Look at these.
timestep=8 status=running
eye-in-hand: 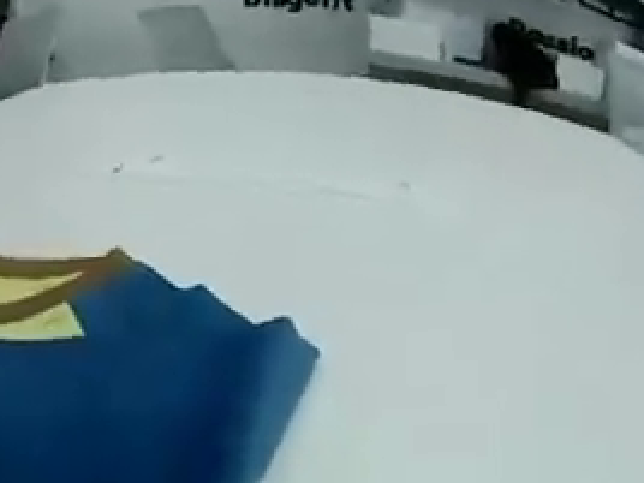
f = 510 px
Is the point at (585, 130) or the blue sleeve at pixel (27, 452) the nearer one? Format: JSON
{"estimate": "blue sleeve at pixel (27, 452)"}
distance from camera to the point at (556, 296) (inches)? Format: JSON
{"estimate_in": 11}
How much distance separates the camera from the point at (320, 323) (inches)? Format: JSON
{"estimate_in": 9}
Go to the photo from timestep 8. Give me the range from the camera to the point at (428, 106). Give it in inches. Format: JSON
{"estimate_in": 29}
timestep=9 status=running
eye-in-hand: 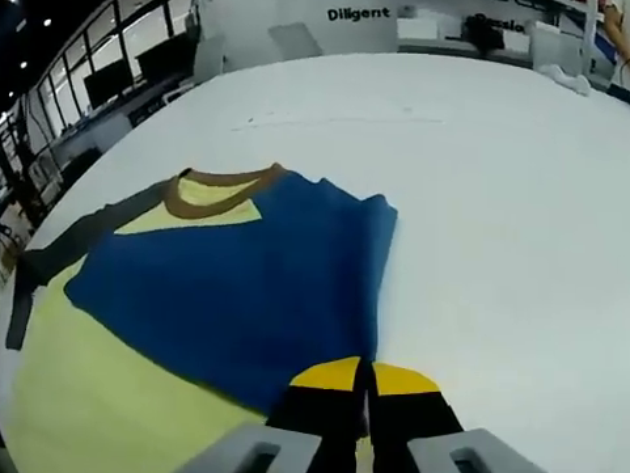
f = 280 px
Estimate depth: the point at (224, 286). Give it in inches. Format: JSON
{"estimate_in": 7}
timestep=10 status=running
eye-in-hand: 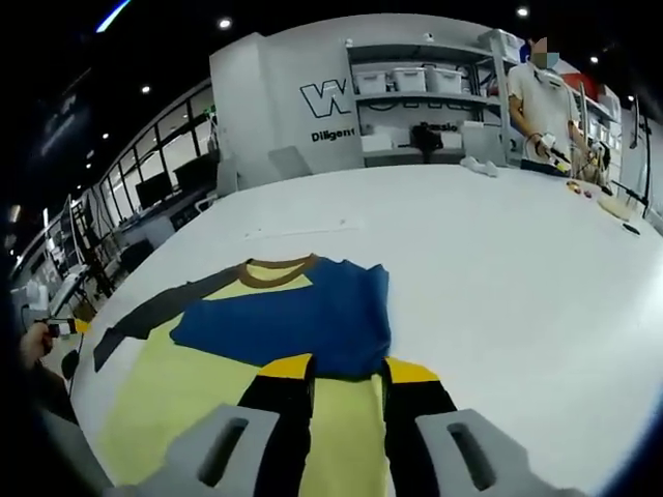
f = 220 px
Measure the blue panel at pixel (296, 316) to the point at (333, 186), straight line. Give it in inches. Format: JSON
{"estimate_in": 22}
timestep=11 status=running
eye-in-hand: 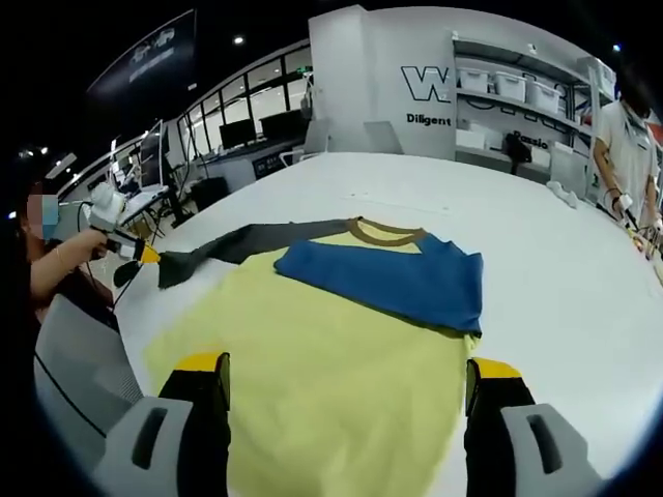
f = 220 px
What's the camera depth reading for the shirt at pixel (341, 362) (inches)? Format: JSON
{"estimate_in": 8}
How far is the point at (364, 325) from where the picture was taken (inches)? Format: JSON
{"estimate_in": 9}
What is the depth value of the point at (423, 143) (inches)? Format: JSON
{"estimate_in": 86}
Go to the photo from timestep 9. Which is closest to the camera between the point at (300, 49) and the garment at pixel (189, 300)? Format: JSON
{"estimate": "garment at pixel (189, 300)"}
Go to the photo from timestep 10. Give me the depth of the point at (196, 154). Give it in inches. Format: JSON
{"estimate_in": 108}
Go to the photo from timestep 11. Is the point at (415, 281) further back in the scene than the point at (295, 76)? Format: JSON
{"estimate": false}
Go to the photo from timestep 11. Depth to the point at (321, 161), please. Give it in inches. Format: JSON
{"estimate_in": 37}
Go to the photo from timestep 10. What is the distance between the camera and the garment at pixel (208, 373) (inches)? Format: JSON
{"estimate_in": 7}
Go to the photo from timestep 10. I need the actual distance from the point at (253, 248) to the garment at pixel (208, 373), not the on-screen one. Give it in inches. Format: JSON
{"estimate_in": 11}
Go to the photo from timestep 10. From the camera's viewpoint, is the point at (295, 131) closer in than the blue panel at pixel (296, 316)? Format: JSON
{"estimate": false}
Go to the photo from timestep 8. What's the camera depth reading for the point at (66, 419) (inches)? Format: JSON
{"estimate_in": 6}
